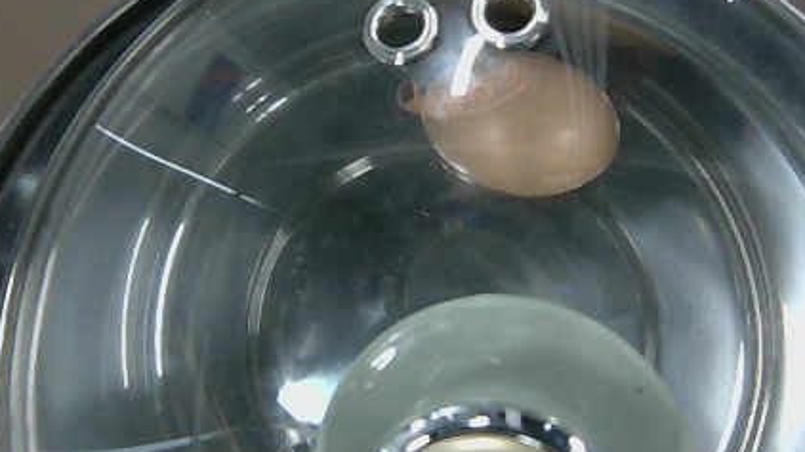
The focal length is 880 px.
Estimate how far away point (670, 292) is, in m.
0.271
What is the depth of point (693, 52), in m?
0.214
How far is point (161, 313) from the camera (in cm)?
24.6
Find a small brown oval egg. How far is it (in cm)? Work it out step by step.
Location: (527, 128)
Edge pixels: (460, 171), (590, 79)
Size in pixels = sqrt((590 - 460)**2 + (171 - 79)**2) = 159 px
Physical size ~ 4.8 cm
Depth = focal length * physical size / size in pixels = 880 * 4.8 / 159 = 26.6 cm
